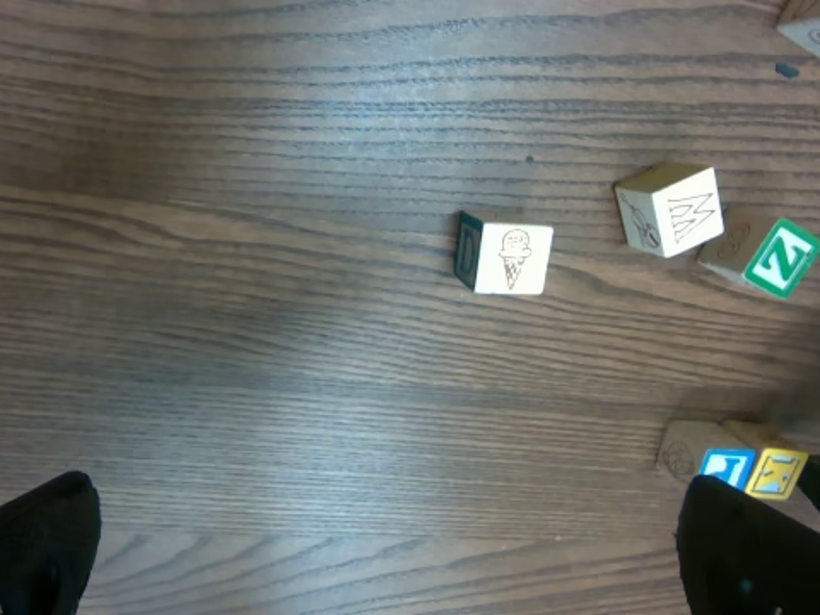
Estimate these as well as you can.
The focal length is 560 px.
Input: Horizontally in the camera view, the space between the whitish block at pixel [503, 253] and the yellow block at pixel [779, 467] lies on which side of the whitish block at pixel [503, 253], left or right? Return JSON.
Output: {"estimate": "right"}
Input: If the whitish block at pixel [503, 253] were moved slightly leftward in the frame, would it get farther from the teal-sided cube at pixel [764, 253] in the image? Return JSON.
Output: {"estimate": "yes"}
